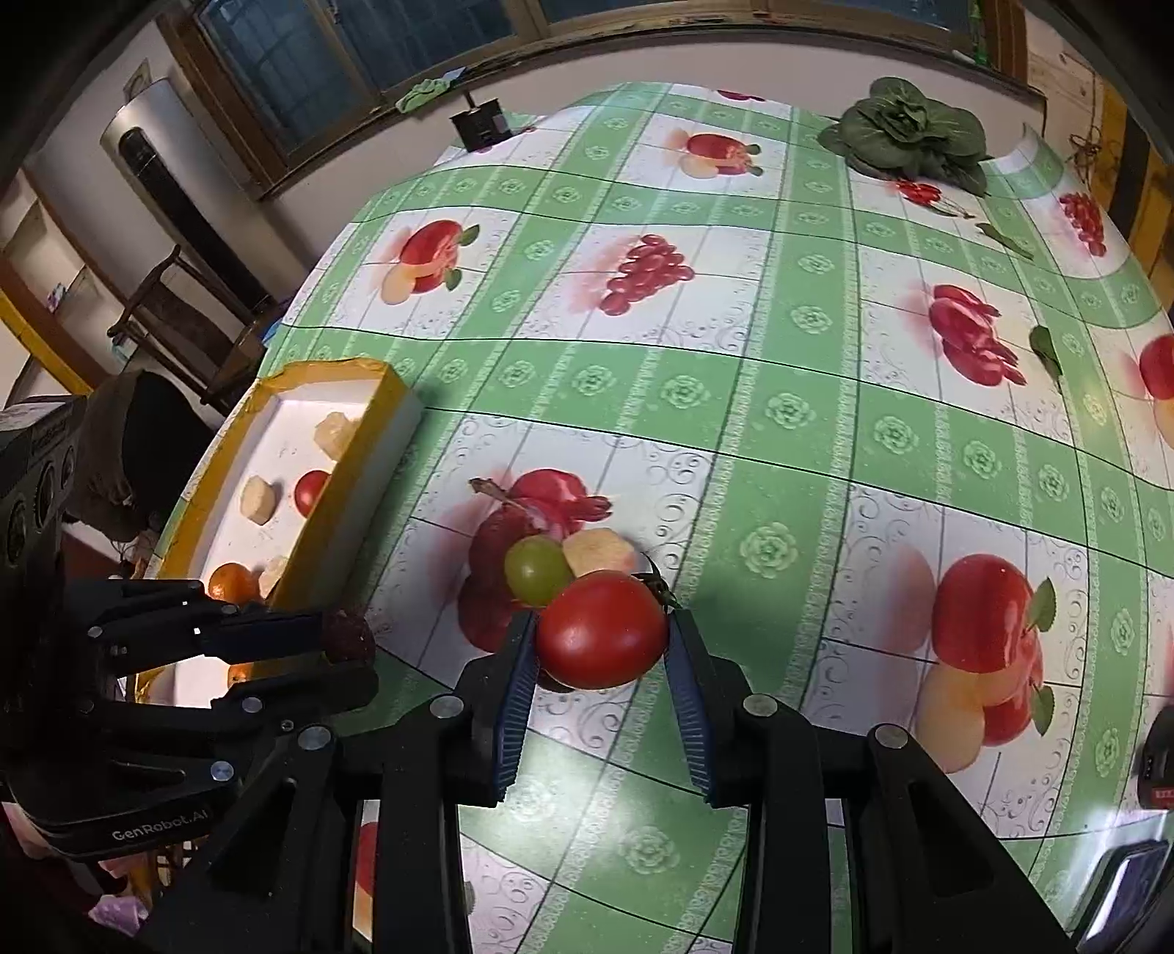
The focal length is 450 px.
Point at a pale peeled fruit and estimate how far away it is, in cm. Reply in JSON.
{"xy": [596, 548], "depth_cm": 17.0}
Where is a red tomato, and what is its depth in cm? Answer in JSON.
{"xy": [605, 630], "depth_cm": 10.5}
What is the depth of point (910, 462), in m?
0.17
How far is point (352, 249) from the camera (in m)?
0.34
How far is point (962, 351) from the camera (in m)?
0.18
